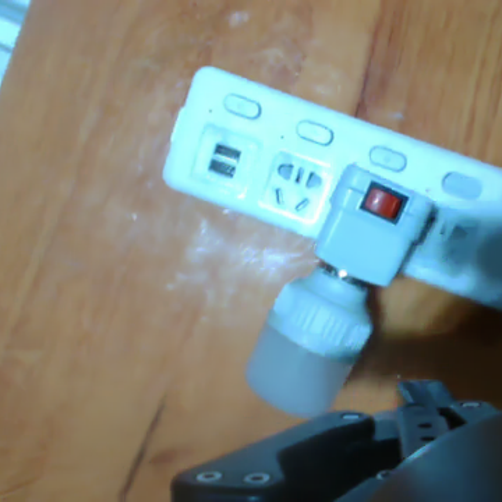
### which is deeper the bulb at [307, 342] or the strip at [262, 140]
The strip

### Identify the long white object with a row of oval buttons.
A power strip

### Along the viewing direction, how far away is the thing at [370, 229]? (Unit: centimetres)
Approx. 27.9 centimetres

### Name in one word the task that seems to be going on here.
Switching

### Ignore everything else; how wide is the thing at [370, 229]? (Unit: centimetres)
Approx. 4.1 centimetres

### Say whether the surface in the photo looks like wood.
Yes, it does.

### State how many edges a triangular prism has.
Nine edges

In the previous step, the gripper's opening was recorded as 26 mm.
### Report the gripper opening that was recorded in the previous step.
The recorded gripper opening was 26 mm.

